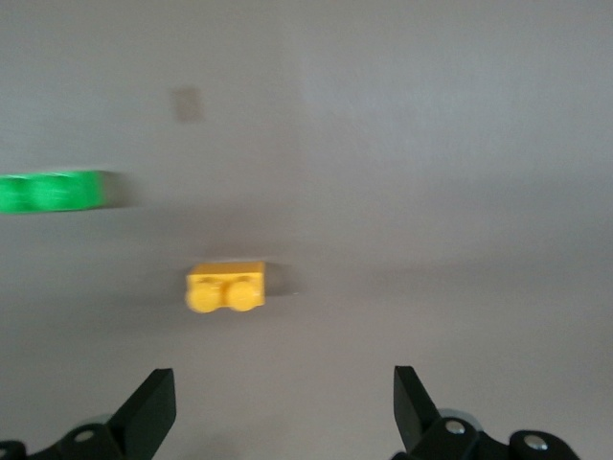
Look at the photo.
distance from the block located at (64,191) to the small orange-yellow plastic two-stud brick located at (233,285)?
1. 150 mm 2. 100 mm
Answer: 1
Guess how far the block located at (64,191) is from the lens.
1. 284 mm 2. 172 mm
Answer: 1
